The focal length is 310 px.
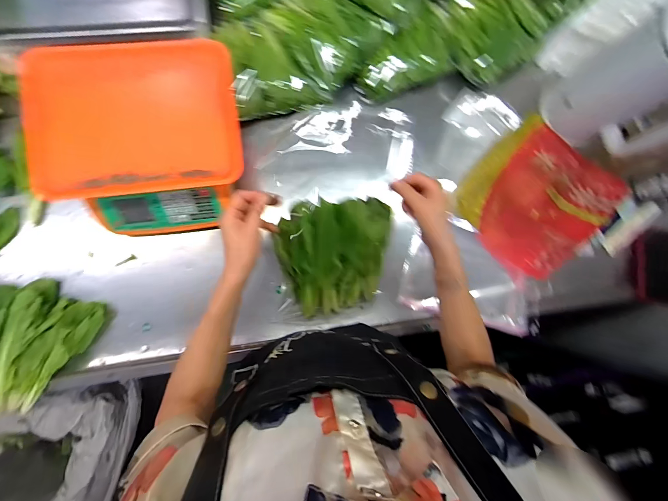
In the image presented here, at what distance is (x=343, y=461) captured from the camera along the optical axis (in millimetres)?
233

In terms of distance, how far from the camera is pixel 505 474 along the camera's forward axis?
22.6 cm

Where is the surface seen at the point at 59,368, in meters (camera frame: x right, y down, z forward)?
(-0.477, 0.204, 0.542)

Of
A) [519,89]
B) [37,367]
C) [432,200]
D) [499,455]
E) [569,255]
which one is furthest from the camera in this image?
[519,89]

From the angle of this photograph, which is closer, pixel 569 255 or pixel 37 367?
pixel 37 367

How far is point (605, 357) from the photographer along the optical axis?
2.658ft

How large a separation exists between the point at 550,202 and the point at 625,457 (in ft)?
1.580

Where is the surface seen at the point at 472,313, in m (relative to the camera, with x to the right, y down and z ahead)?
(0.207, 0.094, 0.466)

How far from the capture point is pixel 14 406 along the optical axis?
0.514 m

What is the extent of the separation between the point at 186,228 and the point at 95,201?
0.144m

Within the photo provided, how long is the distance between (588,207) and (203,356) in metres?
0.799

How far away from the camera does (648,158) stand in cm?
65.6

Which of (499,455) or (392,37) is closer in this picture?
(499,455)

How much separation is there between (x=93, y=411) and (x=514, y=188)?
1.114 m

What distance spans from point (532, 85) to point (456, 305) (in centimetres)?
57.8

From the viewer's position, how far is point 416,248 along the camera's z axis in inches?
25.60

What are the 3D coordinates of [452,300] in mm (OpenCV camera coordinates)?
(180, 76, 473)

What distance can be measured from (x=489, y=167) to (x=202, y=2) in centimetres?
61.7

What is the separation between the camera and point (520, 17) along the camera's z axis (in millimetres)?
633

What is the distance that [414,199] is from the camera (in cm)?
47.1

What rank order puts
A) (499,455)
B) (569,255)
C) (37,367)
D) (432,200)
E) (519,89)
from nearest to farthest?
(499,455), (432,200), (37,367), (569,255), (519,89)

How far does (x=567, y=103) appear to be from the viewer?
0.654 m

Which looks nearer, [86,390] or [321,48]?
[321,48]
